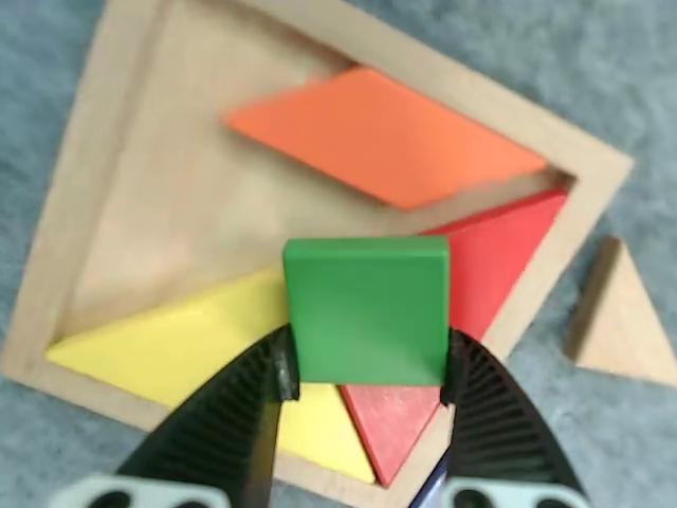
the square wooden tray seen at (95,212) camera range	119 millimeters
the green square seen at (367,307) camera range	104 millimeters
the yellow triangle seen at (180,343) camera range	123 millimeters
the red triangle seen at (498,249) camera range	115 millimeters
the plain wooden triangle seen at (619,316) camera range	121 millimeters
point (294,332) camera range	110 millimeters
